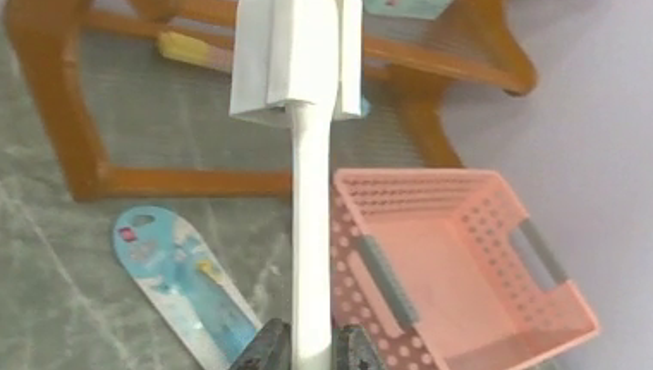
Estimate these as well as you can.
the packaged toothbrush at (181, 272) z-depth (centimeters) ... 54
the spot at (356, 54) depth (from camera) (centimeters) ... 14
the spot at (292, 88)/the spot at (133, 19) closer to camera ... spot at (292, 88)
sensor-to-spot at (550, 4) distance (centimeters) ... 87
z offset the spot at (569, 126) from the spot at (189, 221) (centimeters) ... 27
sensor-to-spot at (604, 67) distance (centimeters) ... 83
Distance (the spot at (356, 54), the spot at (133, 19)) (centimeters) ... 56
